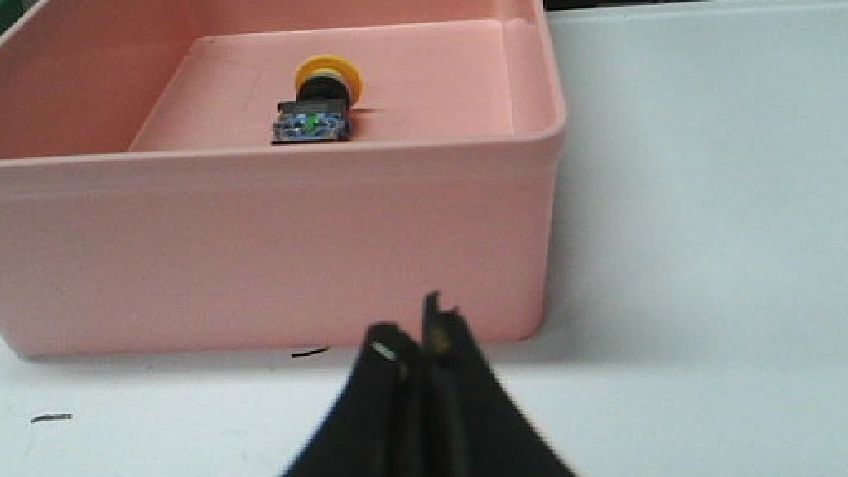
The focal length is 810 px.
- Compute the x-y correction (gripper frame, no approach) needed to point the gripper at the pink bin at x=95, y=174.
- left 4.2 in, down 1.2 in
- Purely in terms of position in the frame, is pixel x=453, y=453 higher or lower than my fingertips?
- lower
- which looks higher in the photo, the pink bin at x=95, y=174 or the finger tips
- the pink bin at x=95, y=174
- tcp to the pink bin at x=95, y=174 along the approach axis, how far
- 6.1 in
